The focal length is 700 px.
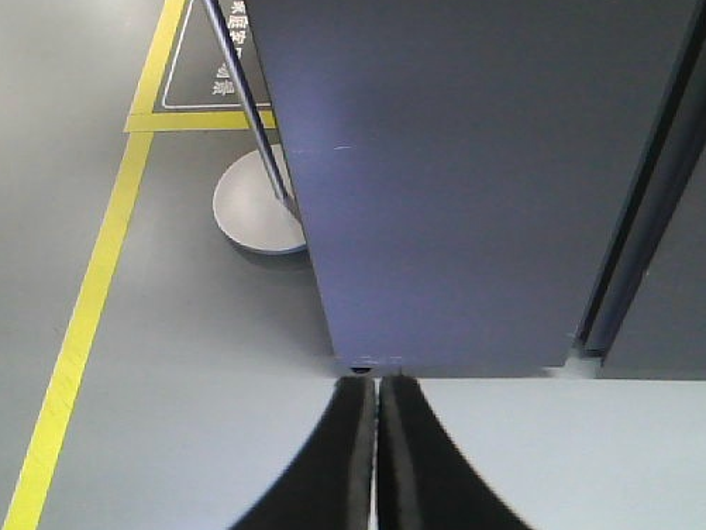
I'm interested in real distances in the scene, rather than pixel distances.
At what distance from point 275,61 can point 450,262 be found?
0.363 metres

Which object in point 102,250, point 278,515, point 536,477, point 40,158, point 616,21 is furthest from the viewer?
point 40,158

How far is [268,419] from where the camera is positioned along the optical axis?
1155 mm

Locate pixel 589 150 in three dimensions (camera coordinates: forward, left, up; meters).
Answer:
(0.702, -0.241, 0.117)

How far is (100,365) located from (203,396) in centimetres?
20.4

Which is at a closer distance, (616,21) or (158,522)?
(616,21)

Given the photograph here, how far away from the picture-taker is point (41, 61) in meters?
1.745

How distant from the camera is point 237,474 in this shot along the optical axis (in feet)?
3.644

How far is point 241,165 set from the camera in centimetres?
143.2

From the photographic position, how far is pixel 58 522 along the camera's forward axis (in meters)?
1.102

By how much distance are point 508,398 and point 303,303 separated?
39.5cm

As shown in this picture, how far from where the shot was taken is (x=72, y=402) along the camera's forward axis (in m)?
1.217

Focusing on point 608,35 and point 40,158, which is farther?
point 40,158

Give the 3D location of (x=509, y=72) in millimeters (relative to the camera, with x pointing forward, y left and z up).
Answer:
(626, -142, 175)

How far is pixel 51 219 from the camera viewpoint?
145.5 cm

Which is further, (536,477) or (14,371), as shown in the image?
(14,371)

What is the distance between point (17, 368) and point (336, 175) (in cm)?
82.0

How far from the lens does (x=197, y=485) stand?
3.641 feet

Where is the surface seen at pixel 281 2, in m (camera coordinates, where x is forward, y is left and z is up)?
(0.578, 0.059, 0.218)

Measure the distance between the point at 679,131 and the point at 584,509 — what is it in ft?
1.953

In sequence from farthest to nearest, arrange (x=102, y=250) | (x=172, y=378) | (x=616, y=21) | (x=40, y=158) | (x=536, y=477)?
(x=40, y=158) → (x=102, y=250) → (x=172, y=378) → (x=536, y=477) → (x=616, y=21)

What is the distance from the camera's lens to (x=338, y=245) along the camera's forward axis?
859 mm

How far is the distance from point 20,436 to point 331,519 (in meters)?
1.271
